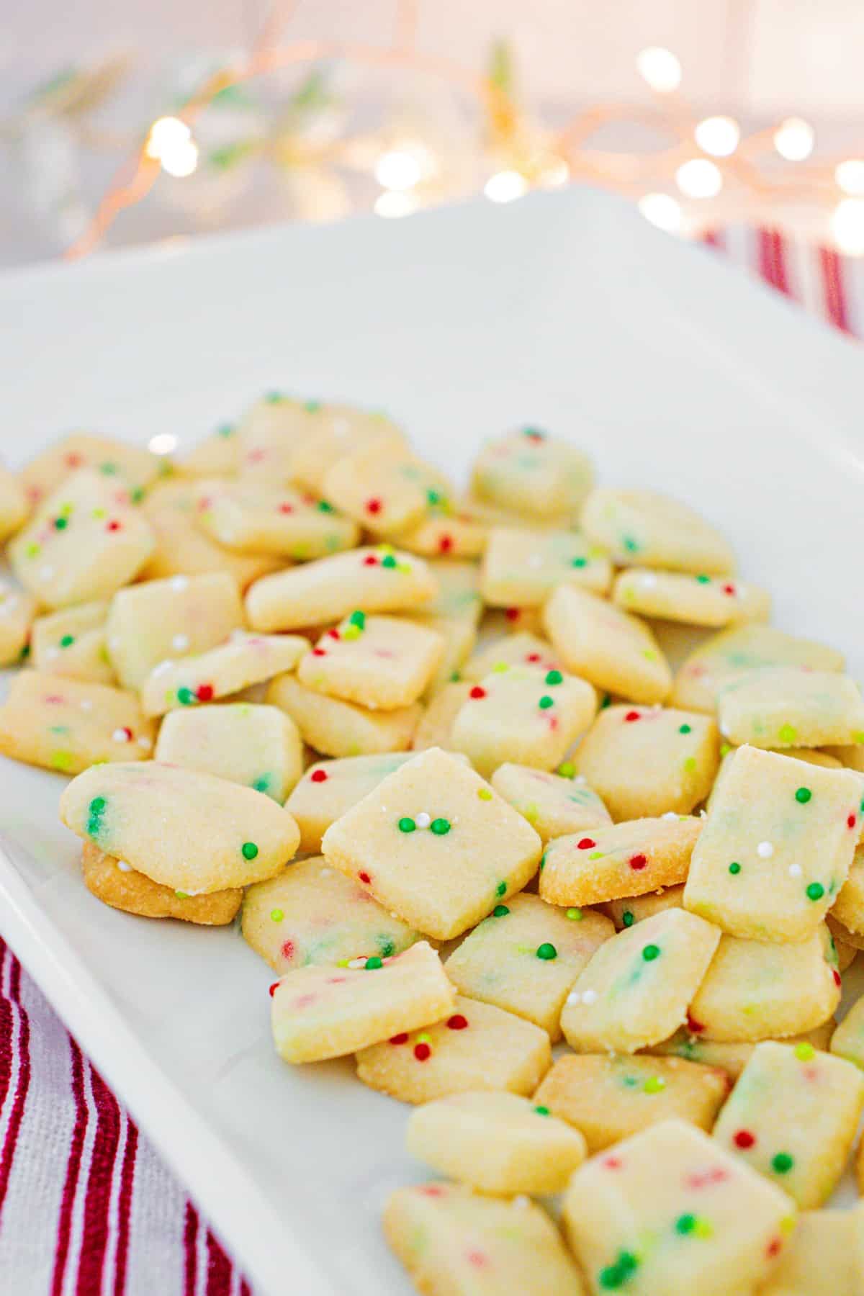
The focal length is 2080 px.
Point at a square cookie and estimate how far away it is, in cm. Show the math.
Location: (435, 844)
Opposite edges: (335, 823), (536, 865)
Size in the image = sqrt((536 - 335)^2 + (865 - 823)^2) = 205 px
Actual size: about 1.9 cm
Depth = focal length * actual size / size in the image = 2080 * 1.9 / 205 = 19.3 cm
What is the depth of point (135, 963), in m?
0.191
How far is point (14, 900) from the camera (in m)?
0.188
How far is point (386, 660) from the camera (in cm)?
21.5
